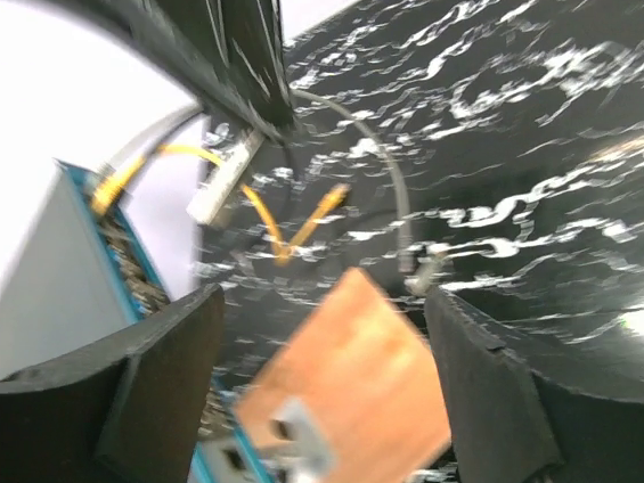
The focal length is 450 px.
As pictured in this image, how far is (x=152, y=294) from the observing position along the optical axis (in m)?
0.31

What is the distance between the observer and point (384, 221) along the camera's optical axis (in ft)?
1.86

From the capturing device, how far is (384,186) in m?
0.58

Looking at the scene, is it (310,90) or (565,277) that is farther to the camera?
(310,90)

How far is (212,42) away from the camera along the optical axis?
0.16 meters

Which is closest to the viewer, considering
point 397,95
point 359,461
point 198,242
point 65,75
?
point 359,461

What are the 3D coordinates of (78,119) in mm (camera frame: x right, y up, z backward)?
(-367, 184, -671)

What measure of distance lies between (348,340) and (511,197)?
0.820ft

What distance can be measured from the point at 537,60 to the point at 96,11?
0.48 metres

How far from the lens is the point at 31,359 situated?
1.161ft

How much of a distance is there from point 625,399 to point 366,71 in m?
0.65

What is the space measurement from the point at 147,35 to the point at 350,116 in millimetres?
513

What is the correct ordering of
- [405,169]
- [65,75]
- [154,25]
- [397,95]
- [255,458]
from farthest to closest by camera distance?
[65,75] > [397,95] > [405,169] > [255,458] > [154,25]

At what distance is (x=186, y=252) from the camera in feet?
2.59

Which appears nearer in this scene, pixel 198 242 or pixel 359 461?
pixel 359 461

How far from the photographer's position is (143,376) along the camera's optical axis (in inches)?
3.47

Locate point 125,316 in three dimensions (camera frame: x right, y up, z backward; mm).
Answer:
(-126, -48, -287)

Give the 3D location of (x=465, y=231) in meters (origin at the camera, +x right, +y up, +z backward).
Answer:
(0.162, 0.011, -0.497)

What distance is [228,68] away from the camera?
0.16m

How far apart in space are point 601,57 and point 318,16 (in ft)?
1.50

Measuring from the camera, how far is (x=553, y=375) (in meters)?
0.08

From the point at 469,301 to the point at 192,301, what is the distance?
0.40 metres

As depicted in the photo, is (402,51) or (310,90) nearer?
(402,51)
